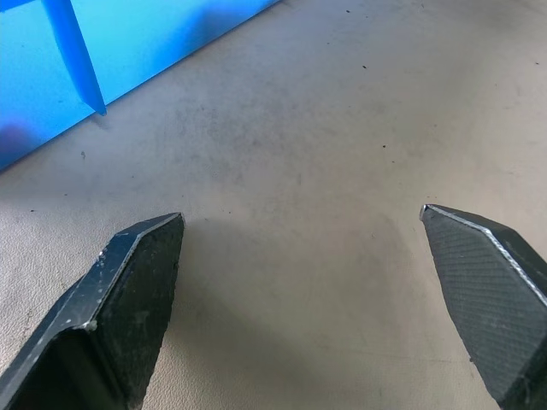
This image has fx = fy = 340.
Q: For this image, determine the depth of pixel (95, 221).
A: The camera is 9.5 centimeters from pixel (95, 221).
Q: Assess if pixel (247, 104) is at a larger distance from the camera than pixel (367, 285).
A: yes
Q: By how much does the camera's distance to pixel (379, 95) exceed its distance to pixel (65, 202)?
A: Approximately 5.1 centimeters.
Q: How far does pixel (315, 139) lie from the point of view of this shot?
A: 12.9 centimeters or so.
